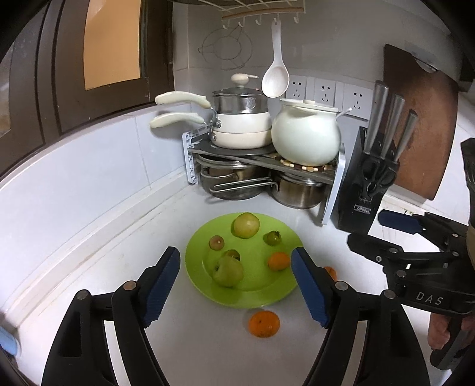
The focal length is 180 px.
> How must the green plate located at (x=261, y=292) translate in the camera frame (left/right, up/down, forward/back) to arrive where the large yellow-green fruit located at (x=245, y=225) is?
Left by 2.1 centimetres; up by 9.8 centimetres; forward by 8.7 centimetres.
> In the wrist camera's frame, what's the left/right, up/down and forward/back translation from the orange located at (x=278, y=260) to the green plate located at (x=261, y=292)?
Left by 3.1 centimetres; down by 4.4 centimetres; back by 2.9 centimetres.
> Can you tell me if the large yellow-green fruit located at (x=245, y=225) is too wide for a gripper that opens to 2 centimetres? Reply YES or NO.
YES.
